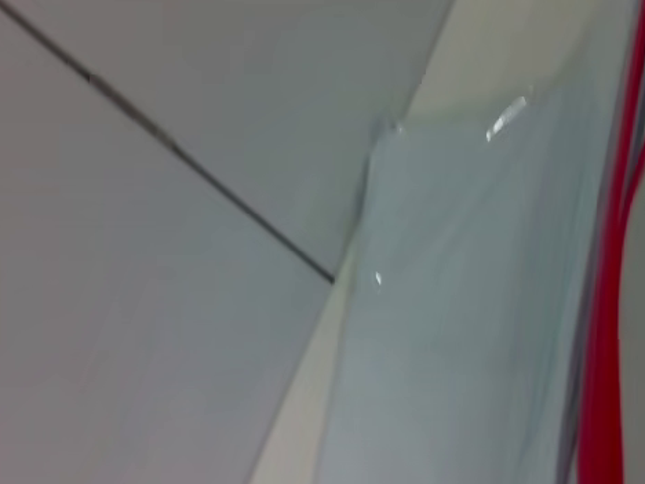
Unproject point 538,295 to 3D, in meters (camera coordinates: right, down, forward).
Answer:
(0.088, 0.022, 0.343)

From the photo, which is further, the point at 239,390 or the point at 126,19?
the point at 239,390

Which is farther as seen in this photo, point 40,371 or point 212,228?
point 212,228

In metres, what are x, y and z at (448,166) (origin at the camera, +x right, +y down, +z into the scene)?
(0.062, -0.037, 0.409)

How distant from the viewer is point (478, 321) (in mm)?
354

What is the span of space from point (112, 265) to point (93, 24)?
0.092 meters

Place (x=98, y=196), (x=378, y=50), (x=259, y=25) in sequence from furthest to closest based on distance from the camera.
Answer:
(x=378, y=50) > (x=259, y=25) > (x=98, y=196)

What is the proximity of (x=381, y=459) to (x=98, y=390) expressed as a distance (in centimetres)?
11.9

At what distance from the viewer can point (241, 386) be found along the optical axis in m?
0.385

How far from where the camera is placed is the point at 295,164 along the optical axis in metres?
0.394

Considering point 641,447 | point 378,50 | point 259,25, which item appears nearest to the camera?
point 641,447

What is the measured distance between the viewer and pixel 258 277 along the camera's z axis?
387mm

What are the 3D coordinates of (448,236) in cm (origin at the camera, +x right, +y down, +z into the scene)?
(5.8, -0.3, 38.8)

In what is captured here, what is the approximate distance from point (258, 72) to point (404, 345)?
0.137 metres

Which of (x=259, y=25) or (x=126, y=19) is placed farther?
(x=259, y=25)

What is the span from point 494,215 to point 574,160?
0.136 ft

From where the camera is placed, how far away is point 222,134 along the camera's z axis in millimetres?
362

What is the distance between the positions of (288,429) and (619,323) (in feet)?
0.519

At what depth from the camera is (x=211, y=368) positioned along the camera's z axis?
372 mm

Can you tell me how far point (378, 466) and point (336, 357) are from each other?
0.200 ft

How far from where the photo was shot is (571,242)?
34.6 cm

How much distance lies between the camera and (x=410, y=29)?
439 millimetres

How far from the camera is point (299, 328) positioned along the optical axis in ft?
1.336
